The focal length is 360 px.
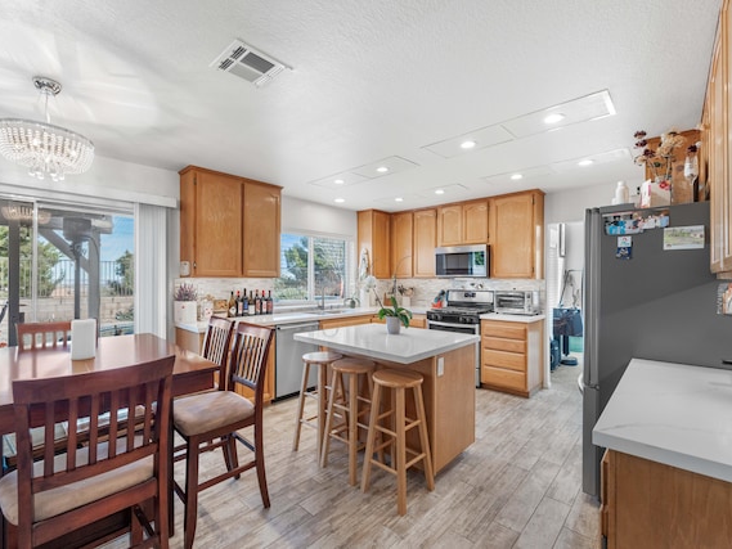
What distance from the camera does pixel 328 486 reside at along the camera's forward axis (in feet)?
7.37

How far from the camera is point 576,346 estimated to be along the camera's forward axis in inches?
266

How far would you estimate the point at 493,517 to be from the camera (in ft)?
6.45

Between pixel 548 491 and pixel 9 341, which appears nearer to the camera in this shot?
pixel 548 491

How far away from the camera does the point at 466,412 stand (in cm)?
261

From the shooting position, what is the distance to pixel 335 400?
2.60m

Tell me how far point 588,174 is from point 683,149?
4.19ft

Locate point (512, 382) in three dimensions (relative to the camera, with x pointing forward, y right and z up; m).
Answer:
(4.05, 1.66, -1.22)

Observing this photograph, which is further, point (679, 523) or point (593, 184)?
point (593, 184)

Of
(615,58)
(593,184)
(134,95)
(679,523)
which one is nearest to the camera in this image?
(679,523)

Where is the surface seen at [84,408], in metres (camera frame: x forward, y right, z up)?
(1.31, -1.05, -0.50)

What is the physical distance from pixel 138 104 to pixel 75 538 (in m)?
2.35

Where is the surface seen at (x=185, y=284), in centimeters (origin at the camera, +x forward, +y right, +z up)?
(370, -189, -11)

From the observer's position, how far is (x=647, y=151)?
2.01 meters

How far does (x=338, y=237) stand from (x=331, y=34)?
3.89 metres

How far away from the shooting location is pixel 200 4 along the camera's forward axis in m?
1.42

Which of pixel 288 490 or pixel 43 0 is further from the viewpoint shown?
pixel 288 490

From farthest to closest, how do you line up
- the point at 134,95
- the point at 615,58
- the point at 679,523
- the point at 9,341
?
the point at 9,341, the point at 134,95, the point at 615,58, the point at 679,523

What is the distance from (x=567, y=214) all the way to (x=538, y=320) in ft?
4.38

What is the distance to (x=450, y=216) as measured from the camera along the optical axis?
507 cm

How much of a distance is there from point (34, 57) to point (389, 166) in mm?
2528

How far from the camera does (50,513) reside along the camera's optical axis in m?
1.19

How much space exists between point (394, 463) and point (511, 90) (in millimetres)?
2412
